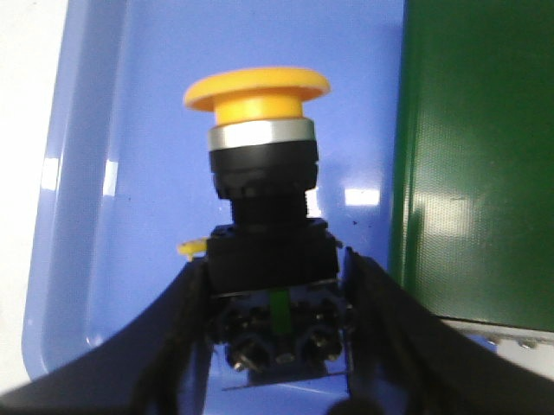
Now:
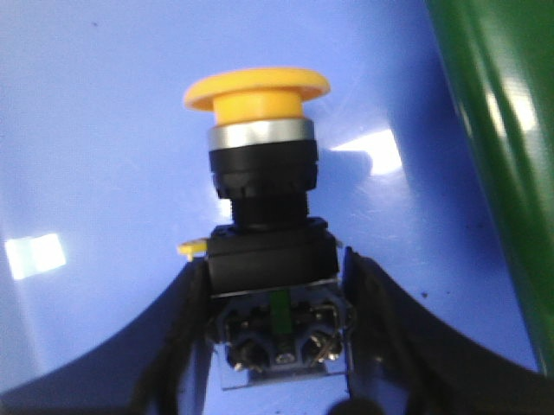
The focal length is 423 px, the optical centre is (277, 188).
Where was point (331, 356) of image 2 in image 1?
moved
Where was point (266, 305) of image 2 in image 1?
moved
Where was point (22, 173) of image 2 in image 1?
[140, 57]
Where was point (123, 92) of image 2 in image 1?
[224, 31]
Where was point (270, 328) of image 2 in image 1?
moved
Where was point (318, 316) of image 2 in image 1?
moved
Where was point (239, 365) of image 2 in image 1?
moved
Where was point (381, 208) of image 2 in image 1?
[352, 162]
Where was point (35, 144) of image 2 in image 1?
[156, 43]
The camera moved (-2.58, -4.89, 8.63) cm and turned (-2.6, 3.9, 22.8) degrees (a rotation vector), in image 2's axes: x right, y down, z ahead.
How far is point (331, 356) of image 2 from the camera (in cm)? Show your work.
In image 1: it moved, so can't triangulate
Depth by eye ≈ 11.0 cm
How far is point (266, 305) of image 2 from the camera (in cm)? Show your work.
In image 1: it moved, so can't triangulate
Depth by eye ≈ 11.0 cm
